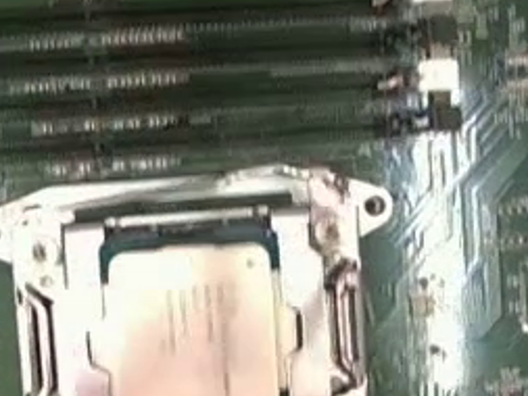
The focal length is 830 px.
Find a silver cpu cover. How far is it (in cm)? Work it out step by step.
Position in the image: (188, 307)
Edge pixels: (21, 343), (362, 317)
Size in the image = √((362 − 21)² + (343 − 317)²) = 342 px
Physical size ≈ 8.2 cm
Depth = focal length × physical size ÷ size in the image = 830 × 8.2 ÷ 342 = 19.9 cm
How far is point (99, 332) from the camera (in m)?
0.20
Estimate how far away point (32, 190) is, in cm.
20.0
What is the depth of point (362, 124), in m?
0.20
